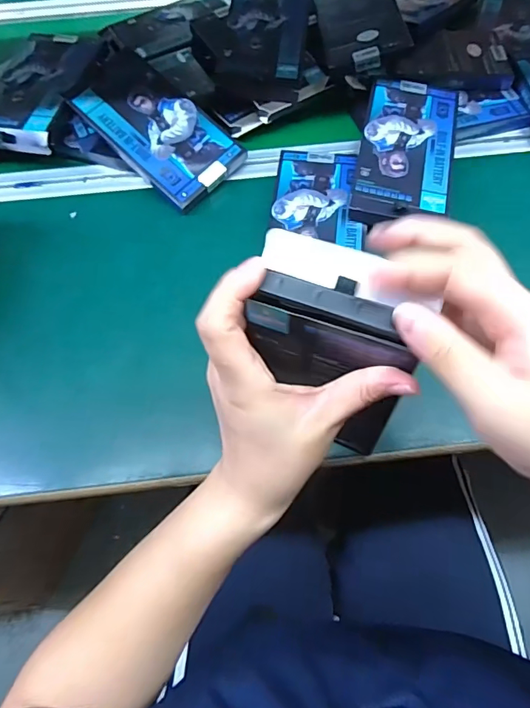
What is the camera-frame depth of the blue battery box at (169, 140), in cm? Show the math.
Edge pixels: (95, 71), (219, 184)
Real span parallel to the image plane ~ 17.6 cm
Apparent span = sqrt((219 - 95)**2 + (184 - 71)**2) = 168 px
Focal length ~ 460 px
Distance from the camera = focal length * real span / apparent span = 460 * 17.6 / 168 = 48.2 cm
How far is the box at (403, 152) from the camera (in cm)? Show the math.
Edge pixels: (404, 80), (386, 221)
Real span parallel to the image plane ~ 14.3 cm
Apparent span = sqrt((404 - 386)**2 + (221 - 80)**2) = 142 px
Distance from the camera = focal length * real span / apparent span = 460 * 14.3 / 142 = 46.3 cm
